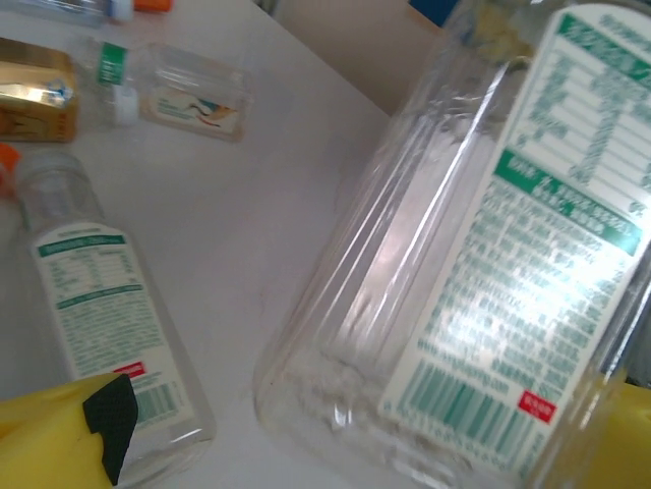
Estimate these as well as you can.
Find the distance between point 86,453 and the camera.
a. 0.115 m b. 0.051 m c. 0.077 m d. 0.034 m
Answer:
c
Could you check if point 178,79 is closer to the camera than 0.6 m?
a. Yes b. No
Answer:
a
For this image, determine the depth of point 12,381.
a. 0.872 m b. 0.423 m c. 0.205 m
Answer:
c
Between point 248,334 and point 51,278, which is at greater depth?
a. point 51,278 b. point 248,334
Answer:
b
Which one's further back, point 300,150 or point 100,248?
a. point 100,248 b. point 300,150
Answer:
b
